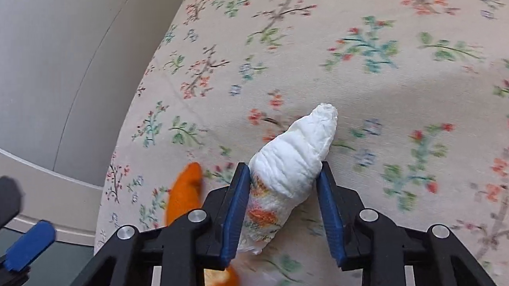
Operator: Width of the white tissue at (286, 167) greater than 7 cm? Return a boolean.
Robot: False
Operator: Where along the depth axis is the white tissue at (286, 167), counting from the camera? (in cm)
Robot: About 10.9 cm
